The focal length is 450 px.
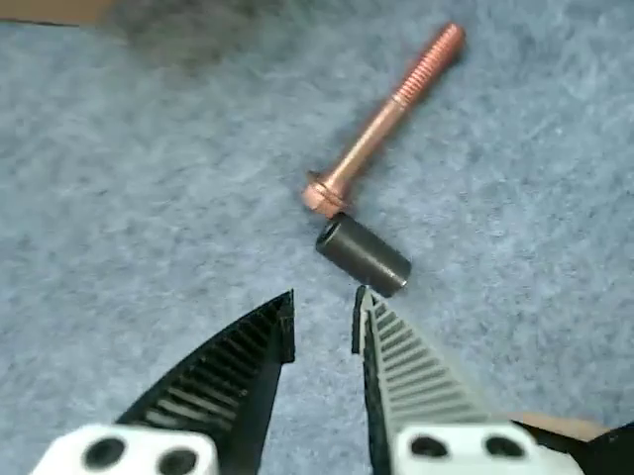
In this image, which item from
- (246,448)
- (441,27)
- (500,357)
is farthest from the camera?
(500,357)

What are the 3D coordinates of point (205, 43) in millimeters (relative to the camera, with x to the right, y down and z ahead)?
(-32, -58, 138)

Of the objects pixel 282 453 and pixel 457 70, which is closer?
pixel 457 70

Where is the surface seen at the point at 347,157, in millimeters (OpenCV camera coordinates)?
(12, -25, 148)

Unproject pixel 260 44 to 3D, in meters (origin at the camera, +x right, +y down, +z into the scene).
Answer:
(-0.015, -0.058, 0.138)

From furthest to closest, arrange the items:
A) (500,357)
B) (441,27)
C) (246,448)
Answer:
(500,357), (441,27), (246,448)

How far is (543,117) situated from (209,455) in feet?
0.465

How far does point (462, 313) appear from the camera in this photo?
0.181 meters

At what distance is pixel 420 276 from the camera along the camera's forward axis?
0.174 meters

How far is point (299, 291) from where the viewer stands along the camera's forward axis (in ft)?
0.575

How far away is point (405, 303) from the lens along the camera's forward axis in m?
0.179

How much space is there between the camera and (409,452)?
0.237 feet

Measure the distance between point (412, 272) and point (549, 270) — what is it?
0.052 meters

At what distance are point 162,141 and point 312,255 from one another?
66mm

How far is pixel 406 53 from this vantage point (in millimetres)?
140

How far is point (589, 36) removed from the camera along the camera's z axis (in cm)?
13.9

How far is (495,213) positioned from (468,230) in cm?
1.1

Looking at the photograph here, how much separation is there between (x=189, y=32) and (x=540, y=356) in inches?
7.21

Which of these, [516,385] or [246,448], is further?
[516,385]

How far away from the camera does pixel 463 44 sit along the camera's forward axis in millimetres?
139

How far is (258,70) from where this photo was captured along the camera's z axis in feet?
0.464

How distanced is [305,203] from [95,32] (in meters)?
0.084
